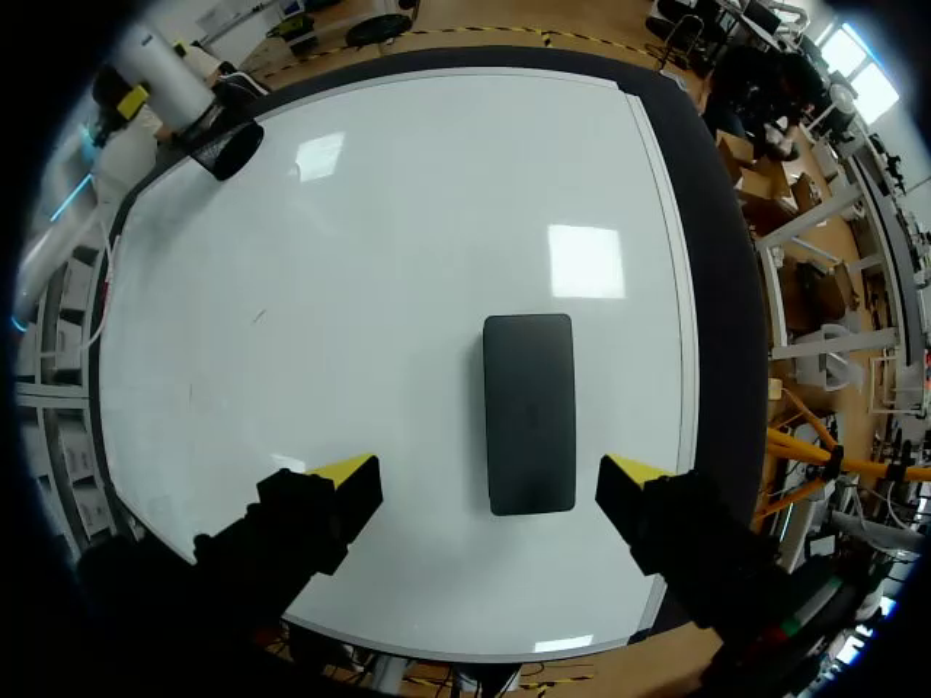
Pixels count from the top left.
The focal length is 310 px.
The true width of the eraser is 4.7 cm.
